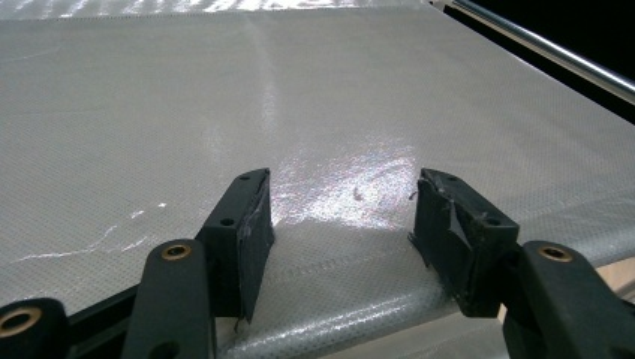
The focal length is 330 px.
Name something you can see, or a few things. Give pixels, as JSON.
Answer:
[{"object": "glossy sheet", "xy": [300, 97]}]

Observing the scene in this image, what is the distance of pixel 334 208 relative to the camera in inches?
6.56

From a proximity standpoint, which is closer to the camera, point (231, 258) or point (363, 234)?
point (231, 258)

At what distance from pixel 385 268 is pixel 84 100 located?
245mm

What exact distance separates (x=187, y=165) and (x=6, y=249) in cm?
8.5

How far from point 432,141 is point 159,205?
166mm

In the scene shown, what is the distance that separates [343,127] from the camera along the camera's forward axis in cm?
22.2

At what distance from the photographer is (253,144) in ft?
0.668

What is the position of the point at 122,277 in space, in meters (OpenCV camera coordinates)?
(-0.069, 0.035, 0.114)

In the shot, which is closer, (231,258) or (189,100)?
(231,258)

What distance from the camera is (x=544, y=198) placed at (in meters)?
0.177

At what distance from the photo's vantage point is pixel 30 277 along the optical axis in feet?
0.370

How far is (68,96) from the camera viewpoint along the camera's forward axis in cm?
24.0

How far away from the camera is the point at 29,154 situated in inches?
7.44

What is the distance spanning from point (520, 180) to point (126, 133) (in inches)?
9.64

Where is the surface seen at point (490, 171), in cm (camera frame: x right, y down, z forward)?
(10.3, -0.5, 19.3)

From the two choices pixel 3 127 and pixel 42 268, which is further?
pixel 3 127

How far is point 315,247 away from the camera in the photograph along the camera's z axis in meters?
0.139
